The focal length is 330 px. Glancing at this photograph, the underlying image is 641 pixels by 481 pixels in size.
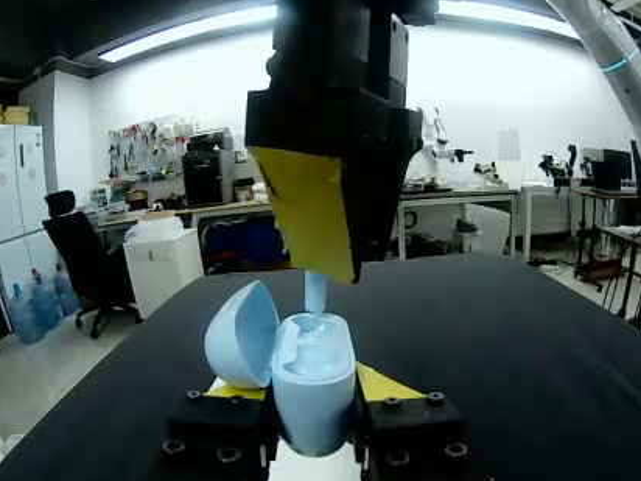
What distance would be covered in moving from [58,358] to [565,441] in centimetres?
258.6

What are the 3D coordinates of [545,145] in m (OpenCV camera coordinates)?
(2.369, -1.005, 2.769)

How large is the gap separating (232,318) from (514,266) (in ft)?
2.04

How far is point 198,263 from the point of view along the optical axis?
2.36 meters

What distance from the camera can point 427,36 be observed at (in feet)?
8.85

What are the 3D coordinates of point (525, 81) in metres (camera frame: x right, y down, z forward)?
(2.159, -1.680, 2.679)

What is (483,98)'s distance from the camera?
2.75 m

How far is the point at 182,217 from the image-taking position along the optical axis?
266.6cm

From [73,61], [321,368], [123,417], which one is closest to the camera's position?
[321,368]

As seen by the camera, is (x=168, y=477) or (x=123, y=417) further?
(x=123, y=417)

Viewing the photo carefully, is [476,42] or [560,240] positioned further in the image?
[560,240]

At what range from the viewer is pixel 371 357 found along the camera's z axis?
34.0 cm

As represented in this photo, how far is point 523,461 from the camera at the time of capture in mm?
163

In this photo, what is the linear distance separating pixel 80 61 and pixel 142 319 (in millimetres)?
3041

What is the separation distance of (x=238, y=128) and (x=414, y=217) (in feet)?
6.02

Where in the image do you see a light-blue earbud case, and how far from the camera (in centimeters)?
[313,389], 8.2 centimeters

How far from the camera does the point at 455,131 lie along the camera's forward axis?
283.3 cm

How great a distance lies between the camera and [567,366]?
0.25m
